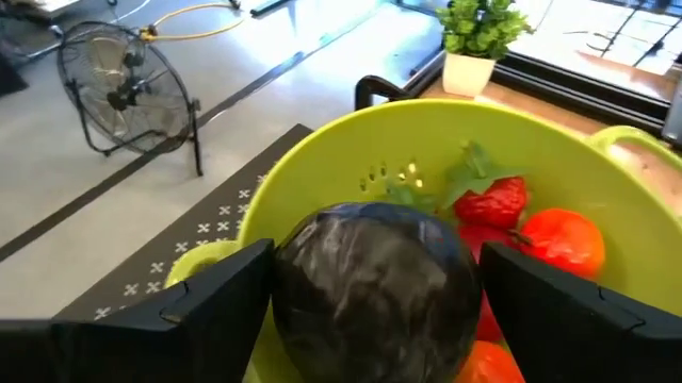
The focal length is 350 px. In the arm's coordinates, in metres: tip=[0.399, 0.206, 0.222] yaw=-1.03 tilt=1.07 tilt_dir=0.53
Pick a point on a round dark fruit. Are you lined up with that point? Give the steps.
Round dark fruit: at (371, 270)
Spot straight below the gripper: (375, 255)
Error right in the image ~ -0.003 m
Error up in the image ~ -0.015 m
Image right, in the arm's axes = (cos(yaw), sin(yaw)) = (cos(-1.03), sin(-1.03)) = (0.515, -0.857)
Image up, in the arm's axes = (-sin(yaw), cos(yaw)) = (0.857, 0.515)
Move = error right * image right + error up * image up = -0.003 * (0.515, -0.857) + (-0.015) * (0.857, 0.515) = (-0.014, -0.005) m
Goal = tip + move = (0.399, 0.206) + (-0.014, -0.005) = (0.385, 0.201) m
Length of the move = sqrt((-0.014)**2 + (-0.005)**2) = 0.015 m
Lined up (within 0.02 m)? 0.015 < 0.02, so yes
